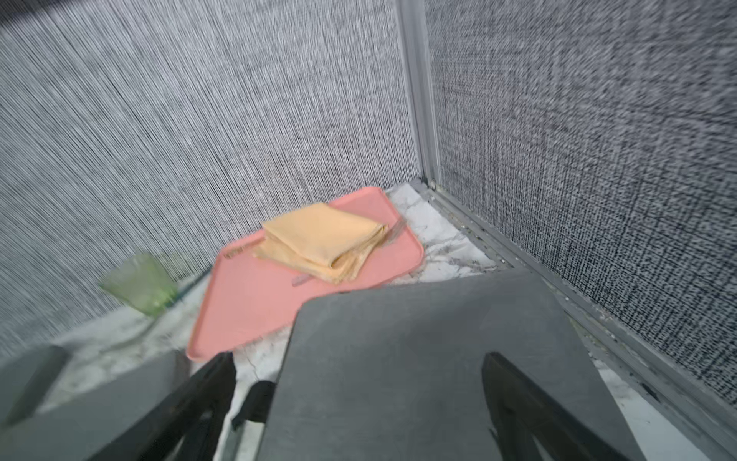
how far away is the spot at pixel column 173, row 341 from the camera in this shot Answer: From the viewpoint of this photo, the spot at pixel column 173, row 341 is 42.8cm away.
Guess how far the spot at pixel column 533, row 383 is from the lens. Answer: In camera coordinates, the spot at pixel column 533, row 383 has a depth of 7.7cm.
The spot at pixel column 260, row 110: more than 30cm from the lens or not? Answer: Yes.
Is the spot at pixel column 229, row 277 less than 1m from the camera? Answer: Yes.
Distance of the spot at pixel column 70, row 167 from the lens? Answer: In camera coordinates, the spot at pixel column 70, row 167 has a depth of 44.6cm.
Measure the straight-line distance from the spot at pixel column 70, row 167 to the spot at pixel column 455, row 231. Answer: The vector from the spot at pixel column 70, row 167 to the spot at pixel column 455, row 231 has a length of 67.2cm.
